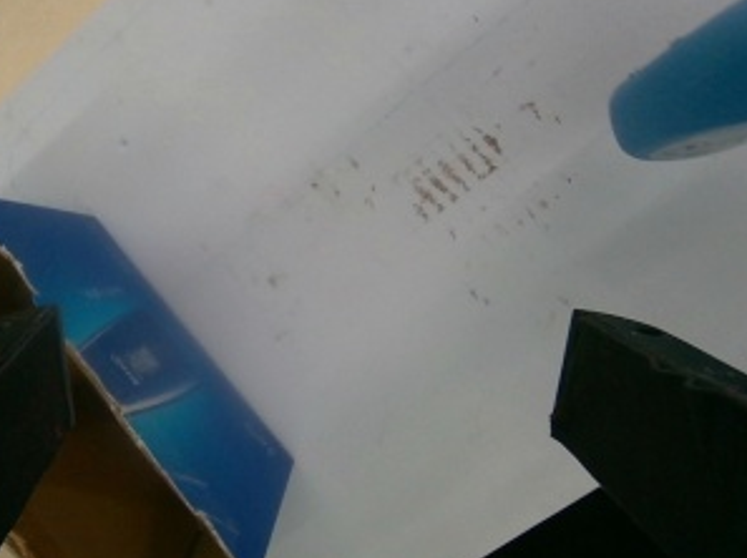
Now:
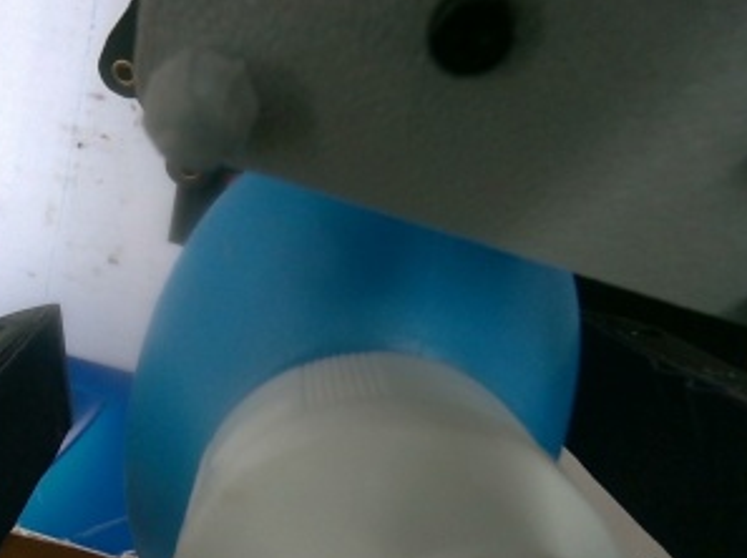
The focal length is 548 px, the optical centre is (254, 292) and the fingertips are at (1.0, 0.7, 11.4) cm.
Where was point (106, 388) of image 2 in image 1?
[202, 373]
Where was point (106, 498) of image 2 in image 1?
[192, 456]
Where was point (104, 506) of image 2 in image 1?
[190, 462]
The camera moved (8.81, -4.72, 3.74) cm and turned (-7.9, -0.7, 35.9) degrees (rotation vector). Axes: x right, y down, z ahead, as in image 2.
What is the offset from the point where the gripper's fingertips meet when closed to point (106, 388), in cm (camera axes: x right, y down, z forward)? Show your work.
In image 1: (202, 373)
Lens distortion: small
Corrected for the turn = (202, 373) rotated by (7.9, 0.7, -35.9) degrees = (243, 314)
Shift in x = 243 - 106 = 137 px
Pixels from centre = 243 - 254 = -11 px
Depth = (focal length * move right - pixels from centre * move ahead) / shift = (548 * 8.81 - (-11) * 3.74) / 137 = (4827.88 - (-41.14)) / 137 = 4869.02 / 137 = 35.5 cm
Right of the camera = (x - centre x) * depth / focal length = (106 - 254) * 35.5 / 548 = -9.6 cm
Down from the camera = (y - centre y) * depth / focal length = (388 - 292) * 35.5 / 548 = 6.2 cm
From the fingertips = (right, down, depth) - fingertips = (-9.6, 6.2, 35.5) - (1.0, 0.7, 11.4) = (-10.6, 5.5, 24.1) cm
Would closing now pinch that exact spot? no
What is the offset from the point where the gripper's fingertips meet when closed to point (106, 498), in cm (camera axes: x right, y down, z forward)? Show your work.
In image 1: (192, 456)
Lens distortion: small
Corrected for the turn = (192, 456) rotated by (7.9, 0.7, -35.9) degrees = (282, 384)
Shift in x = 282 - 106 = 176 px
Pixels from centre = 282 - 254 = 28 px
Depth = (focal length * move right - pixels from centre * move ahead) / shift = (548 * 8.81 - 28 * 3.74) / 176 = (4827.88 - 104.72) / 176 = 4723.16 / 176 = 26.8 cm
Right of the camera = (x - centre x) * depth / focal length = (106 - 254) * 26.8 / 548 = -7.2 cm
Down from the camera = (y - centre y) * depth / focal length = (498 - 292) * 26.8 / 548 = 10.1 cm
From the fingertips = (right, down, depth) - fingertips = (-7.2, 10.1, 26.8) - (1.0, 0.7, 11.4) = (-8.2, 9.4, 15.4) cm
Would closing now pinch that exact spot? no
